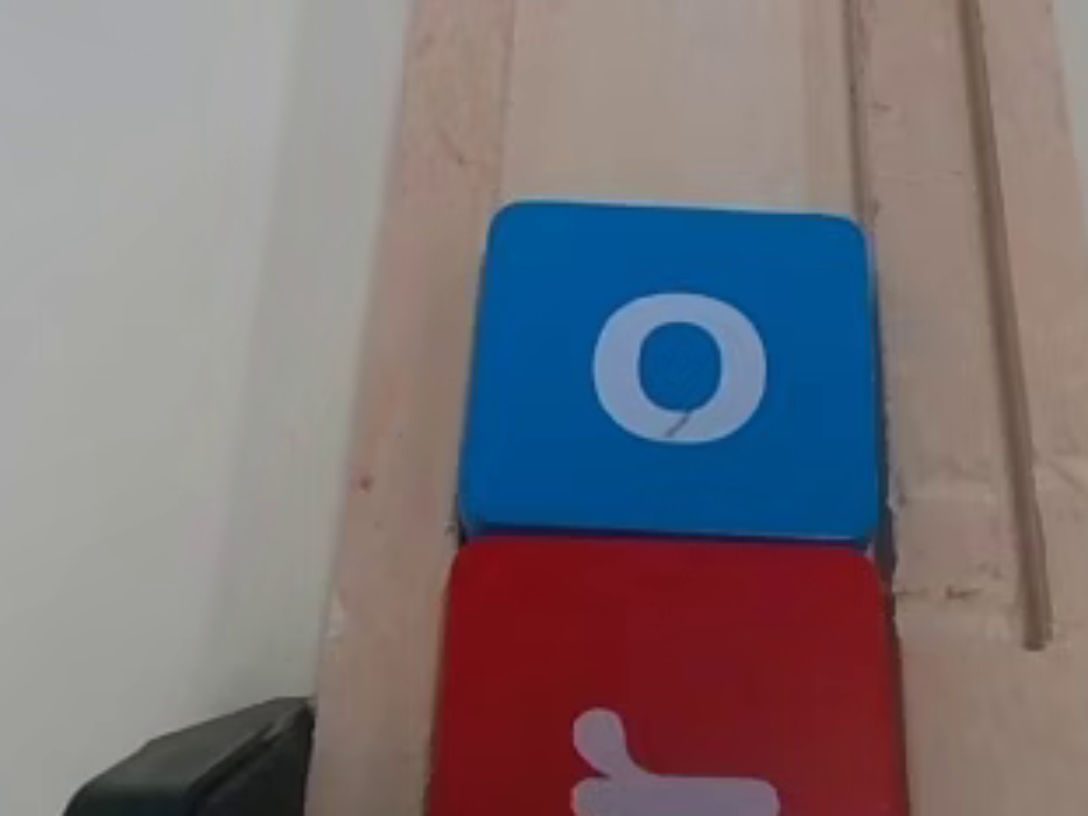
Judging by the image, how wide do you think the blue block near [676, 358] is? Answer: Approximately 29 mm.
